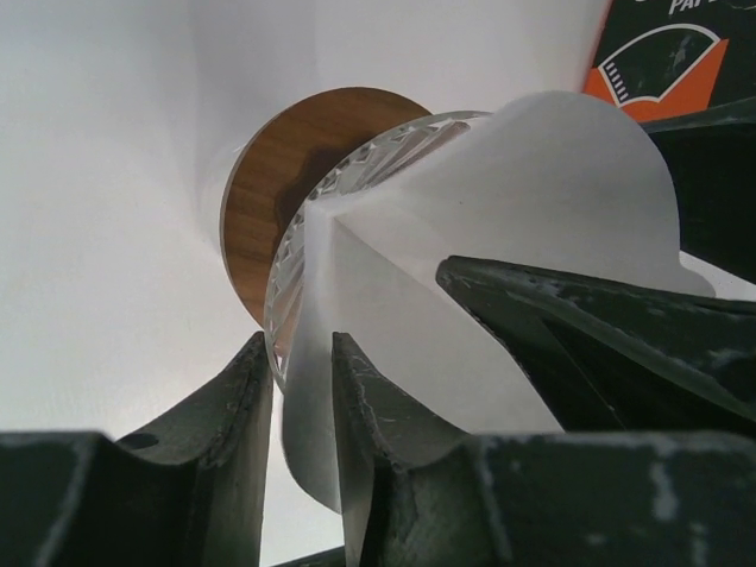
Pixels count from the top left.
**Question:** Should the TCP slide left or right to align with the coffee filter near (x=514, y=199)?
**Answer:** right

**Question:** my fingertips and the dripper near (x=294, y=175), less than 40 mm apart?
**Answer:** no

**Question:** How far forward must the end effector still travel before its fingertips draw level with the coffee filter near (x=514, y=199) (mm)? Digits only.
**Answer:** 16

